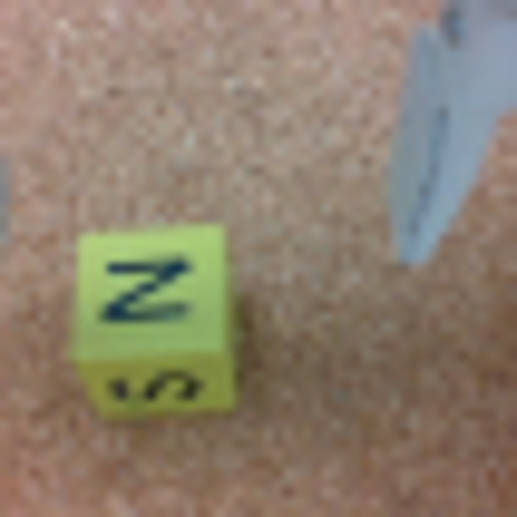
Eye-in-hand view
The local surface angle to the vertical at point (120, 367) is 4 deg.
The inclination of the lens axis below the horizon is 59 deg.
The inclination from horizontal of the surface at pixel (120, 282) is 5 deg.
